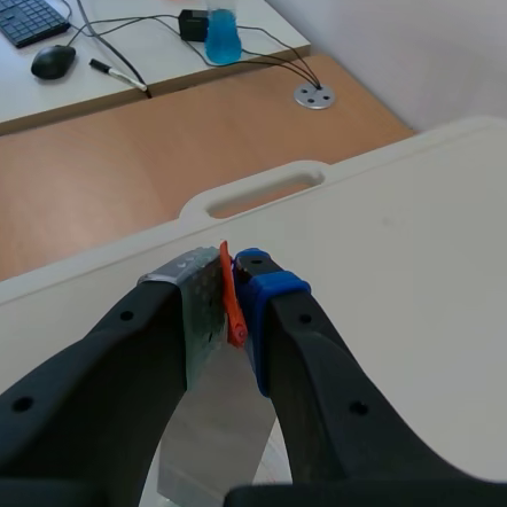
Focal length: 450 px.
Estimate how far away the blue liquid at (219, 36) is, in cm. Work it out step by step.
Physical size ≈ 5.5 cm
Edge pixels: (208, 36), (238, 36)
Apparent size = 238 − 208 = 30 px
Depth = focal length × physical size ÷ apparent size = 450 × 5.5 ÷ 30 = 82.5 cm
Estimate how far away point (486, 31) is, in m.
0.576
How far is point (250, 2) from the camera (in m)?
0.986
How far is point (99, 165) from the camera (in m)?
0.689
